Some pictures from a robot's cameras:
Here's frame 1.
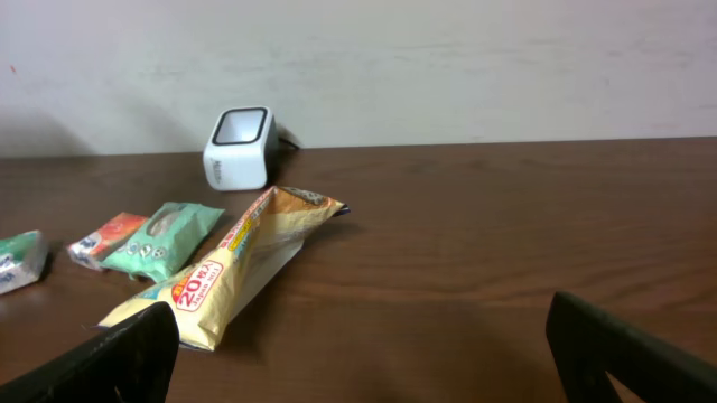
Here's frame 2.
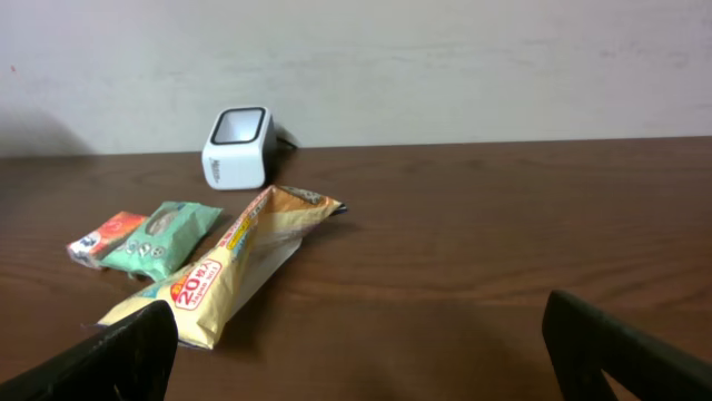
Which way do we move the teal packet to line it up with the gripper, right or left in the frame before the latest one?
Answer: right
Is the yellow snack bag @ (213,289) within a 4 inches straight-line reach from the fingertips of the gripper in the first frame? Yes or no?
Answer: no
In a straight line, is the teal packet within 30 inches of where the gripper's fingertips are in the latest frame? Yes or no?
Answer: yes
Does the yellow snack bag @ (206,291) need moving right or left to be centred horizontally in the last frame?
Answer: right
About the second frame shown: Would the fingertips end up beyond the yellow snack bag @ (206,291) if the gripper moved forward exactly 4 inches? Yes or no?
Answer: no
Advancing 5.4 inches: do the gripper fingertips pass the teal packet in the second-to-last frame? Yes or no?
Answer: no
